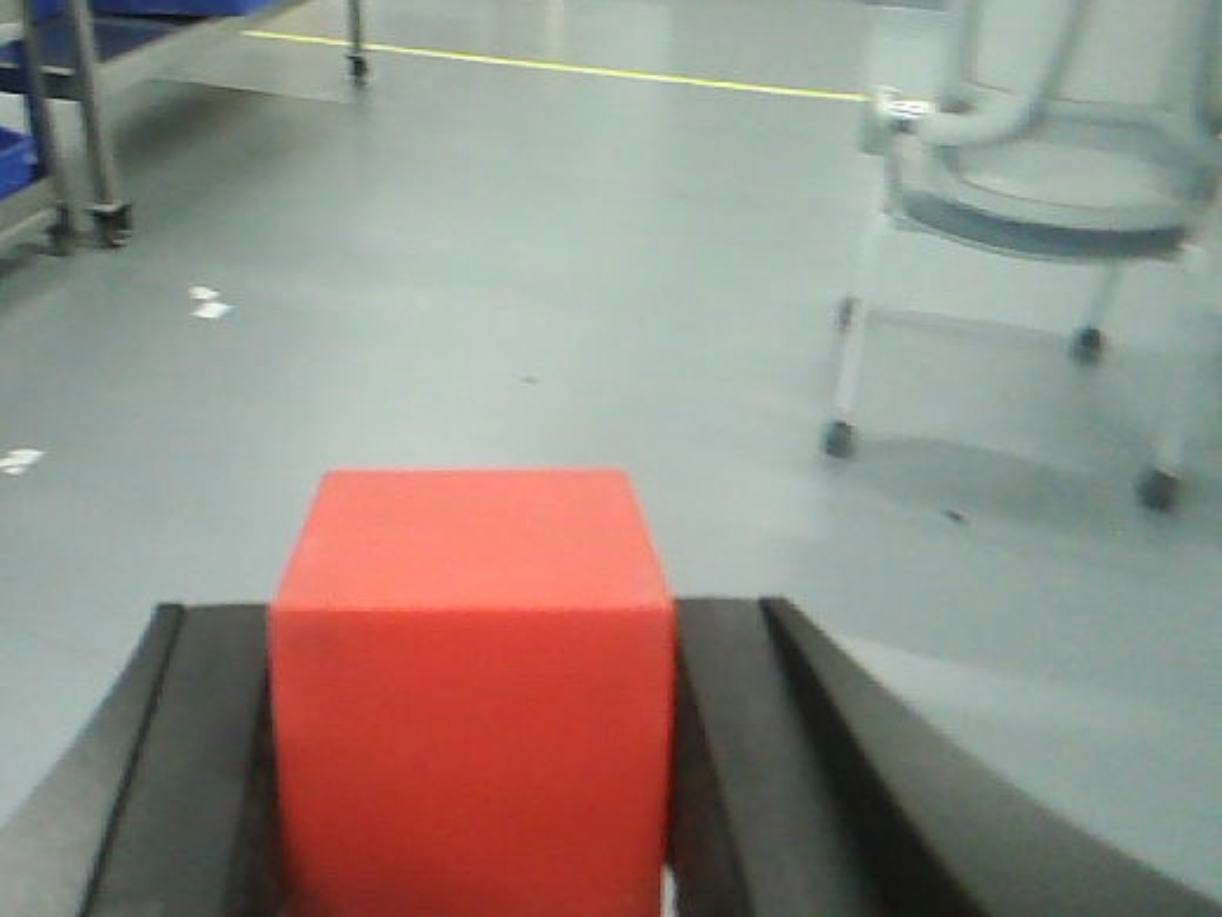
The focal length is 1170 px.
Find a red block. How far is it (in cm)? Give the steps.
Pixel: (473, 621)
Endpoints: (276, 707), (670, 707)
Apparent span = 670 - 276 = 394 px
True span ≈ 3.2 cm
Depth = focal length × true span / apparent span = 1170 × 3.2 / 394 = 9.5 cm
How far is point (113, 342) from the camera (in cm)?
226.3
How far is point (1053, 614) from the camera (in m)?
1.524
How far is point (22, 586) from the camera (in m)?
1.638
